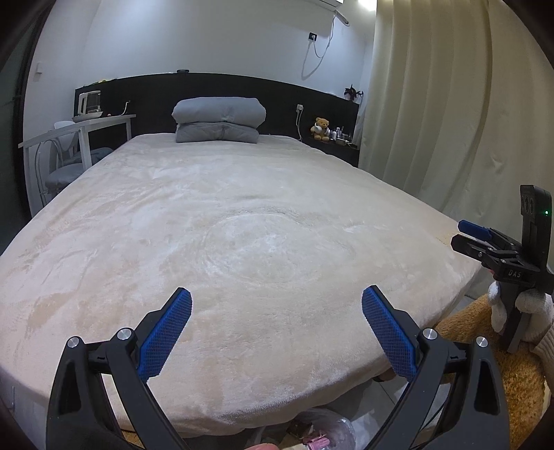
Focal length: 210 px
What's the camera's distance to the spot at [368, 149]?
195.5 cm

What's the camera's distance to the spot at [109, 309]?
18.4 cm

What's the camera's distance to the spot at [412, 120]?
143.2 cm

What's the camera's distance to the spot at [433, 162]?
122.5 cm

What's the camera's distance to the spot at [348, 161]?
214.5 cm

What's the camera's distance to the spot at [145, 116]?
142.6 cm

